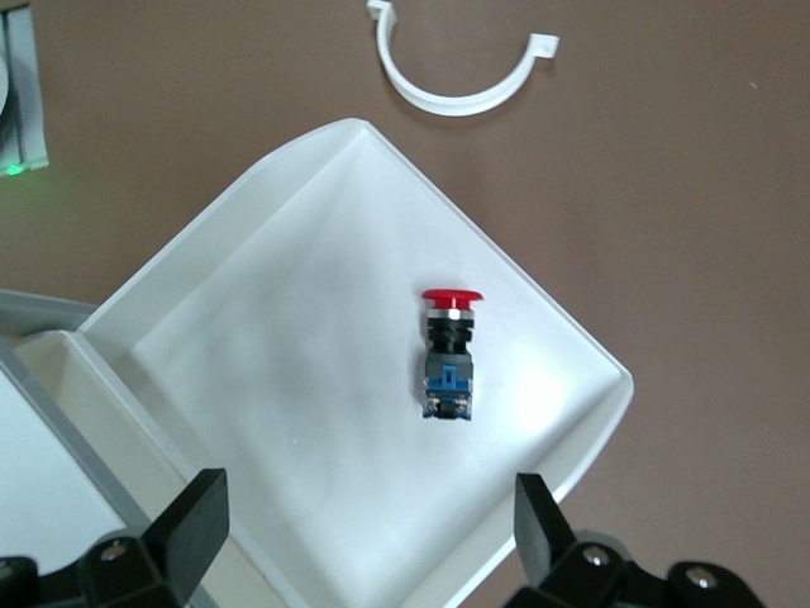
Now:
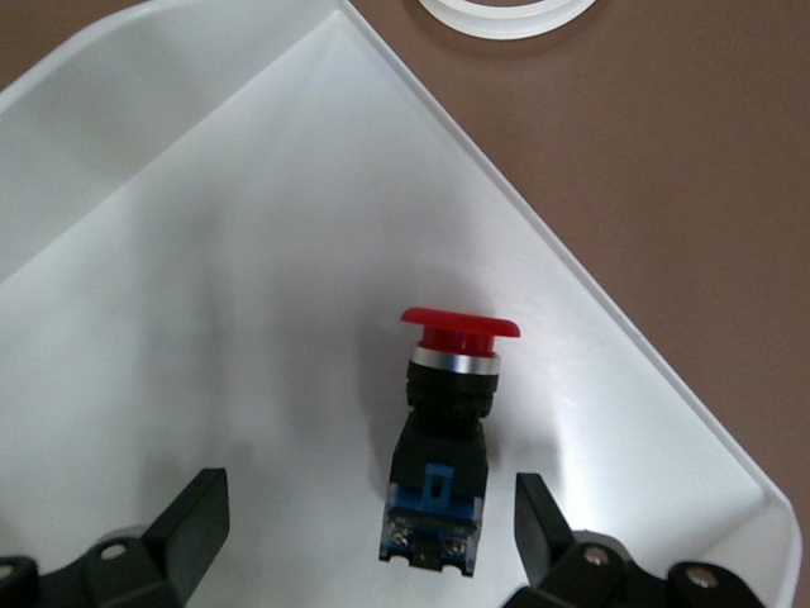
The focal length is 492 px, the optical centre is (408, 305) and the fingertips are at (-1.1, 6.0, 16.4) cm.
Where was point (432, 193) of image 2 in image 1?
[427, 229]
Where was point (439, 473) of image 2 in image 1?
[449, 370]
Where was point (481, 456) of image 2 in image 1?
[469, 360]
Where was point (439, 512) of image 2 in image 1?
[451, 389]
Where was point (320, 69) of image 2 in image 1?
[357, 164]
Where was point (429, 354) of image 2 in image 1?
[437, 311]
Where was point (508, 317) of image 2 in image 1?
[476, 290]
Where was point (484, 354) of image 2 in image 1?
[466, 308]
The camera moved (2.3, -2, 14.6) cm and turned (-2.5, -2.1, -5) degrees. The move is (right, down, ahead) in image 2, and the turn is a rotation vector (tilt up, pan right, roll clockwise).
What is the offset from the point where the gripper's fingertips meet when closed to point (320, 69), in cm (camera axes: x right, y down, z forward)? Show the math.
In image 1: (357, 164)
Lens distortion: small
Without the rotation = (357, 164) rotated by (2.5, 2.1, 5) degrees = (388, 138)
Disparity in y = 138 - 69 = 69 px
Pixels from centre = 138 - 305 = -167 px
Depth = (focal length * move down - pixels from centre * move ahead) / disparity = (492 * (-2) - (-167) * 14.6) / 69 = (-984 - (-2438.2)) / 69 = 1454.2 / 69 = 21.1 cm
Right of the camera = (x - centre x) * depth / focal length = (320 - 408) * 21.1 / 492 = -3.8 cm
Down from the camera = (y - centre y) * depth / focal length = (69 - 305) * 21.1 / 492 = -10.1 cm
From the fingertips = (right, down, depth) - fingertips = (-3.8, -10.1, 21.1) - (-1.1, 6.0, 16.4) = (-2.7, -16.1, 4.7) cm
Between the fingers? no
